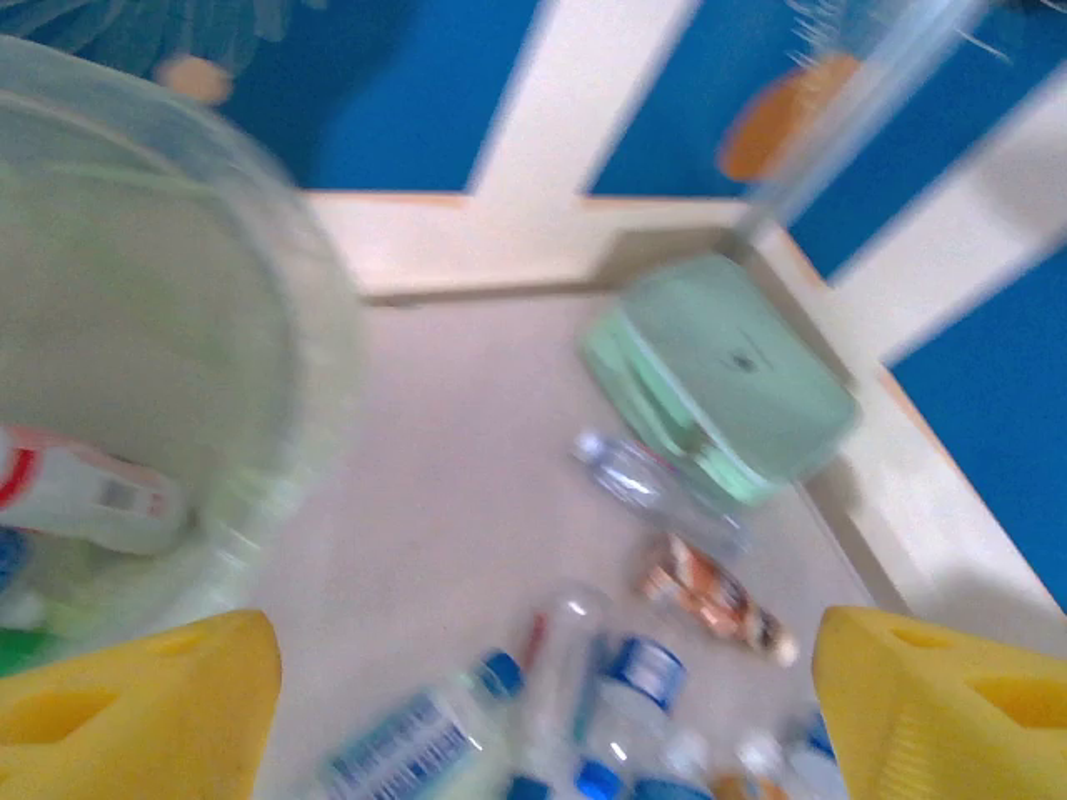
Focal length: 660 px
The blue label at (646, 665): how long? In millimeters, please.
around 52 mm
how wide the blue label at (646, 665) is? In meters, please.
around 0.037 m
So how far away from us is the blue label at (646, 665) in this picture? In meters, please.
around 0.491 m
